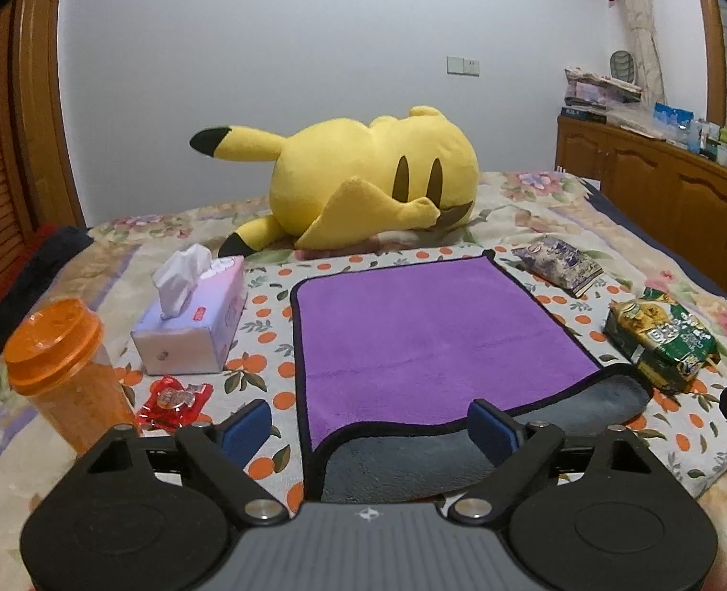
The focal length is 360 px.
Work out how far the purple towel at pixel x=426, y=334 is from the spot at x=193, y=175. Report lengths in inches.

About 60.3 in apart.

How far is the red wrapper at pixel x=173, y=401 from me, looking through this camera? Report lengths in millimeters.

Looks like 271 mm.

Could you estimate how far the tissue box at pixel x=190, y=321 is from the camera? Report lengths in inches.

Its depth is about 11.9 in.

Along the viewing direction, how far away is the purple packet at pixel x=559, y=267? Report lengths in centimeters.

The depth is 44.2 cm.

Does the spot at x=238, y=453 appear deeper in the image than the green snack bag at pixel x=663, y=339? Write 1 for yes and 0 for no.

0

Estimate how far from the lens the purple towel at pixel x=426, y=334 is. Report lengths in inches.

Estimated at 14.1 in.

